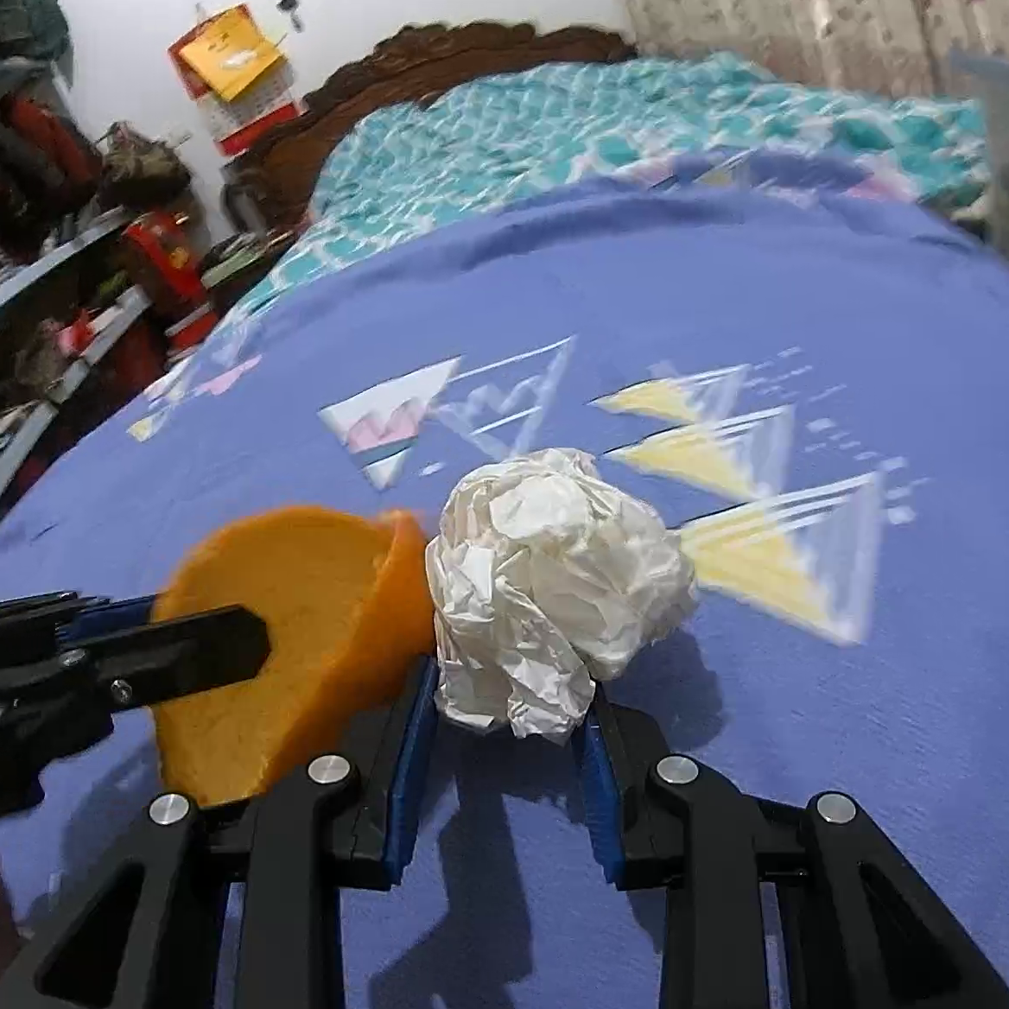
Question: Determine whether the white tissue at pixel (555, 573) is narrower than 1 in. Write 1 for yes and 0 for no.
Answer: 0

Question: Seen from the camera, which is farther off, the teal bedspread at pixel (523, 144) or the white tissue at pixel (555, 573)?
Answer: teal bedspread

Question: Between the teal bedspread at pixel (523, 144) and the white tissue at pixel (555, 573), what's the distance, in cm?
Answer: 131.3

